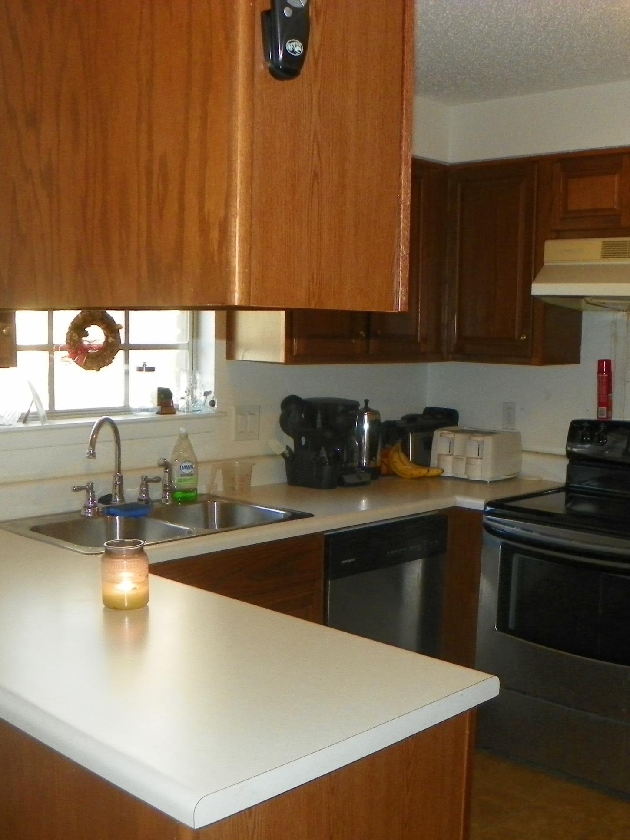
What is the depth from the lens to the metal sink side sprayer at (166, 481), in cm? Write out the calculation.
Edges: (164, 458), (168, 504)
Physical size parallel to the image plane ≈ 15.4 cm
Size in pixels = √((168 - 164)² + (504 - 458)²) = 46 px
Focal length ≈ 980 px
Depth = focal length · physical size / size in pixels = 980 · 15.4 / 46 = 328.1 cm
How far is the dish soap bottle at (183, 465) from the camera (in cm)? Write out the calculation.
Edges: (181, 428), (186, 502)
Physical size parallel to the image plane ≈ 25.5 cm
Size in pixels = √((186 - 181)² + (502 - 428)²) = 74 px
Depth = focal length · physical size / size in pixels = 980 · 25.5 / 74 = 337.7 cm
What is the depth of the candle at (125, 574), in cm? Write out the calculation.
Edges: (125, 539), (125, 609)
Physical size parallel to the image plane ≈ 15.0 cm
Size in pixels = 609 - 539 = 70 px
Depth = focal length · physical size / size in pixels = 980 · 15.0 / 70 = 210.0 cm
